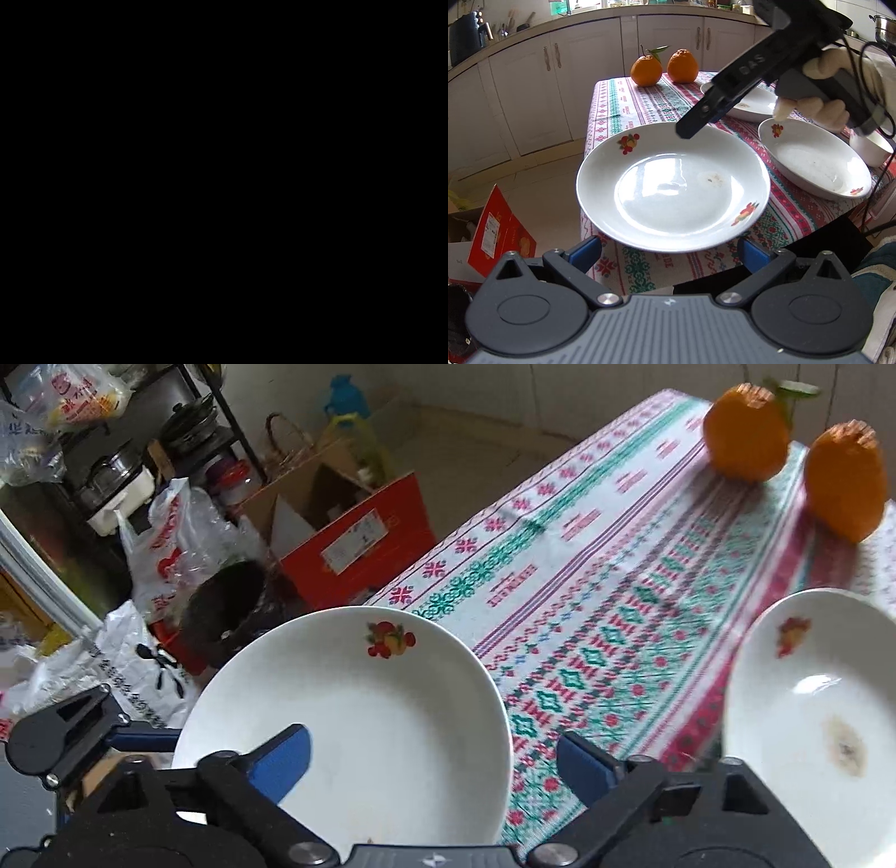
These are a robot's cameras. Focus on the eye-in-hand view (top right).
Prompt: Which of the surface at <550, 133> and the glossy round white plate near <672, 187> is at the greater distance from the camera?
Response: The surface at <550, 133>.

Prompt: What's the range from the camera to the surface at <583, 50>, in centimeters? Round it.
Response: About 82 cm.

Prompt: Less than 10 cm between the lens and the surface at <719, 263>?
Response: Nope.

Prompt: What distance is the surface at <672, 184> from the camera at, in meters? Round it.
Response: About 0.21 m.

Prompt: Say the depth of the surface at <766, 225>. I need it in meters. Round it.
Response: About 0.18 m.

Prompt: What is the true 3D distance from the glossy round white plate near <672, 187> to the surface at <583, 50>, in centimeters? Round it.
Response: About 103 cm.

